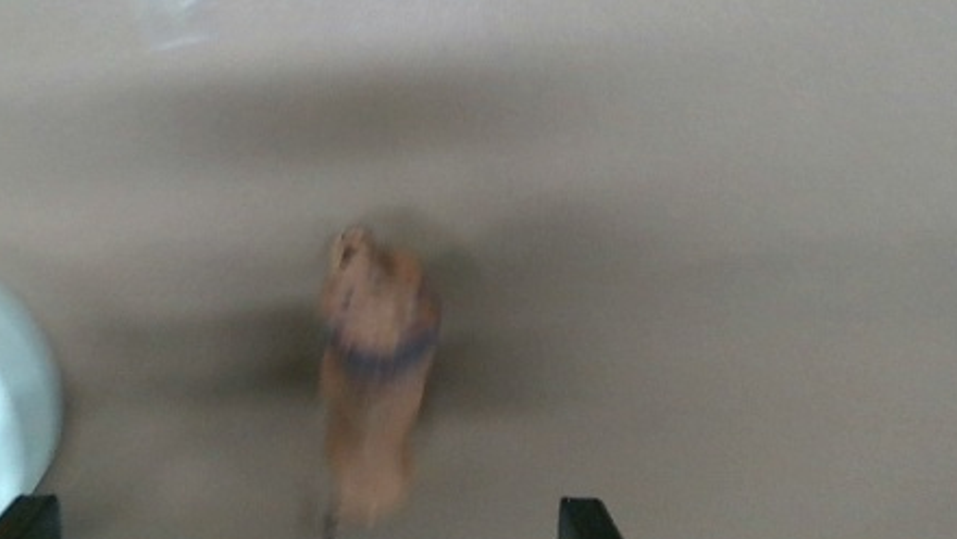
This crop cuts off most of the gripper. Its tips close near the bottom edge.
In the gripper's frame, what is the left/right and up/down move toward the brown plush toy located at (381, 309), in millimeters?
Shift 14 millimeters to the right and 30 millimeters up.

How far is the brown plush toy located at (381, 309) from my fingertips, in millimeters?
That's about 60 millimeters.

